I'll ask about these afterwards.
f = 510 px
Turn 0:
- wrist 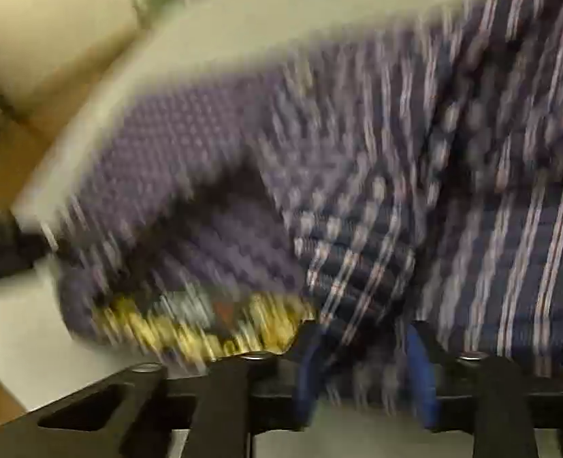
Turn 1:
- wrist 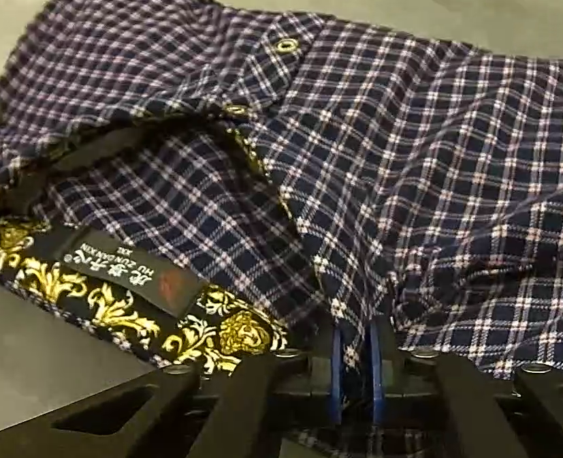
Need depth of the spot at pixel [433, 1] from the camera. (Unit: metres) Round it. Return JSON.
{"estimate_m": 0.45}
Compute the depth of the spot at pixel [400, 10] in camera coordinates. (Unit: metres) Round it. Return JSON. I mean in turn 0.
{"estimate_m": 0.43}
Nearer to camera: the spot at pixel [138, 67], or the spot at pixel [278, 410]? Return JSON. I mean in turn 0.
{"estimate": "spot at pixel [278, 410]"}
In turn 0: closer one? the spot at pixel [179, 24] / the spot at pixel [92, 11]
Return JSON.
{"estimate": "spot at pixel [179, 24]"}
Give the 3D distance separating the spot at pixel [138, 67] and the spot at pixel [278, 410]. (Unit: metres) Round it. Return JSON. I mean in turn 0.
{"estimate_m": 0.88}
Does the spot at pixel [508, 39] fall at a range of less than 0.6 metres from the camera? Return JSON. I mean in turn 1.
{"estimate": true}
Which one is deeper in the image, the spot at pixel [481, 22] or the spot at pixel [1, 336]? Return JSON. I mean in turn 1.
{"estimate": "spot at pixel [481, 22]"}
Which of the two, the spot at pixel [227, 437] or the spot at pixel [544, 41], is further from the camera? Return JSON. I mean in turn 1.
{"estimate": "spot at pixel [544, 41]"}
